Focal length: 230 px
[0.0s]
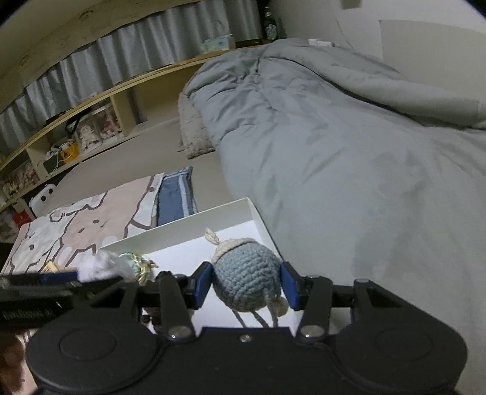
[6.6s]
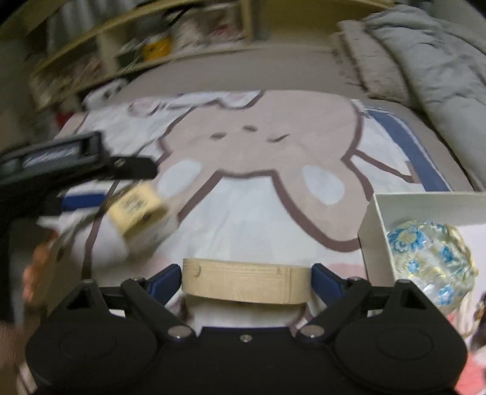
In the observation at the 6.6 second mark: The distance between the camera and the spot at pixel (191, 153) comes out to two hundred eighty-seven millimetres.
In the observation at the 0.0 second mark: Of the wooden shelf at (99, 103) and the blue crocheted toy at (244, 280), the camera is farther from the wooden shelf.
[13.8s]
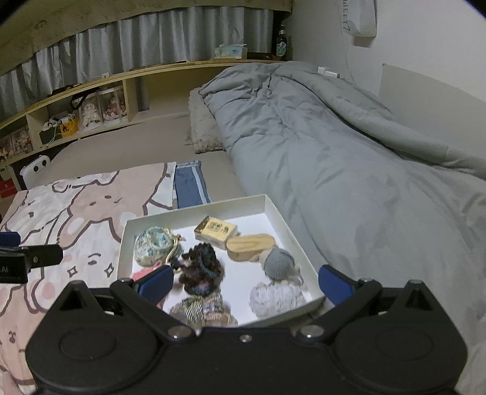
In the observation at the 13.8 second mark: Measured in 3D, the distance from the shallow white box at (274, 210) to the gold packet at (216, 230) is one hundred twenty-seven millimetres.
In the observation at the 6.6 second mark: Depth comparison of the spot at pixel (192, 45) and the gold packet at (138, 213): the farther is the spot at pixel (192, 45).
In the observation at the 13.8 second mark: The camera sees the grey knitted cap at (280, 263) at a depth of three hundred fifty-two millimetres.
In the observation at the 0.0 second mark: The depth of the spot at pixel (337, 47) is five hundred seventy-four millimetres.
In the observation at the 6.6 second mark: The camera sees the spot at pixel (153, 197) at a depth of two hundred five millimetres.
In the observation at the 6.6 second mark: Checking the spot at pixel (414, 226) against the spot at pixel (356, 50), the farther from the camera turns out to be the spot at pixel (356, 50).
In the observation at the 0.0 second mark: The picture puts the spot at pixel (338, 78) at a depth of four hundred fifty-seven millimetres.
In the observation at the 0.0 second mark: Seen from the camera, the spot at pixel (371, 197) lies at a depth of two hundred seven millimetres.
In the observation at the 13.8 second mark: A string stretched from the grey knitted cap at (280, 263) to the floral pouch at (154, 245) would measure two hundred thirty-one millimetres.
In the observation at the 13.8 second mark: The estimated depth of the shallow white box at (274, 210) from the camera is four hundred sixty-one millimetres.
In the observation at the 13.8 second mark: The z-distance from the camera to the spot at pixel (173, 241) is four hundred thirteen millimetres.
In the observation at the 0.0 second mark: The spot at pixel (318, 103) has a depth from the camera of four hundred forty-eight millimetres.
